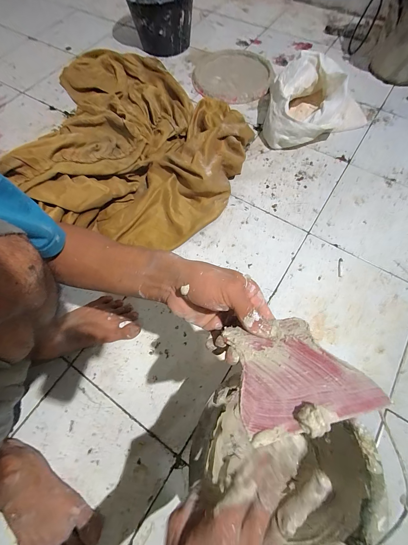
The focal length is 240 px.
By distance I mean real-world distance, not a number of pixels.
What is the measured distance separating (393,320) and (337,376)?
0.464 metres

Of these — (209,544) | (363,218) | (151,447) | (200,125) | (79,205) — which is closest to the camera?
(209,544)

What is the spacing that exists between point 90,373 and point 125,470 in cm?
19.7

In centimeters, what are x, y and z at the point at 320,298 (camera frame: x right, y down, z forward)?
(28.5, 6.3, 58.0)

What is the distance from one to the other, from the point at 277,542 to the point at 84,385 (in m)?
0.445

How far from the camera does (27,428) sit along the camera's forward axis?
0.483 meters

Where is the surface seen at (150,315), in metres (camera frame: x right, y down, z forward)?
(-0.127, 0.102, 0.564)

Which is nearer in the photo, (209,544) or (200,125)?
(209,544)

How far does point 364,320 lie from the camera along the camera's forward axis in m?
0.551

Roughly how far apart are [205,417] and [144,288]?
0.212 metres

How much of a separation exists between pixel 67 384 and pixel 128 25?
5.048 ft

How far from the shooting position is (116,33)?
1177 mm

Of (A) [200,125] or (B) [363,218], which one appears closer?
(B) [363,218]

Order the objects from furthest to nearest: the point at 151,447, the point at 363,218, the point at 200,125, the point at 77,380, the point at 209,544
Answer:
1. the point at 200,125
2. the point at 363,218
3. the point at 77,380
4. the point at 151,447
5. the point at 209,544

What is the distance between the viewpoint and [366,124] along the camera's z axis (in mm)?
780

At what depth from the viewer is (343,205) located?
67.7 centimetres

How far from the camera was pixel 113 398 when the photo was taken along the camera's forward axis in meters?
0.499

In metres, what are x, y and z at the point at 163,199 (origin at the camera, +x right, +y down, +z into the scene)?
(-0.111, -0.196, 0.640)

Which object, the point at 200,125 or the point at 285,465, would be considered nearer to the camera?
the point at 285,465

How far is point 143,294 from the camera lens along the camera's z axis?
11.39 inches

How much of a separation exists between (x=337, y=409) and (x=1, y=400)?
1.480ft

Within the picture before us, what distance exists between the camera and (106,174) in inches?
24.78

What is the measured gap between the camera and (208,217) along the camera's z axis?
64.8cm
